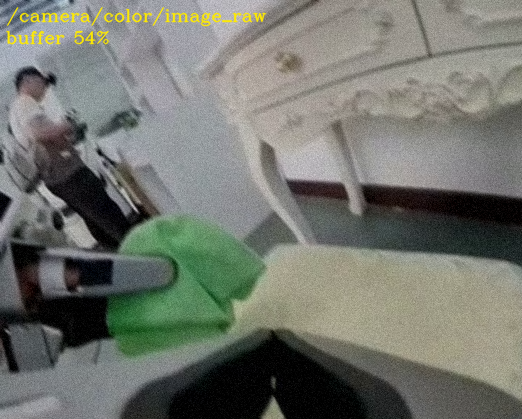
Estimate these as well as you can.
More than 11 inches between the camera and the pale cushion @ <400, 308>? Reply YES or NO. NO.
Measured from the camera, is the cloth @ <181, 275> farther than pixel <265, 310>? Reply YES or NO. NO.
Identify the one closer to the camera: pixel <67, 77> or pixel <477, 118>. Pixel <477, 118>.
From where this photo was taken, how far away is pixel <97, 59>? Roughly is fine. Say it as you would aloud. One hundred twenty-four inches.
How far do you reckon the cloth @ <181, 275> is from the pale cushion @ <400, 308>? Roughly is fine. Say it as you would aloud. Eight inches.
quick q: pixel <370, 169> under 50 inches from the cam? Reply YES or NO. YES.
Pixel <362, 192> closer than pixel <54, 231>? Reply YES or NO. NO.
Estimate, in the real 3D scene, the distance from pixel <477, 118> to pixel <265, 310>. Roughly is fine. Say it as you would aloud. Fourteen inches.
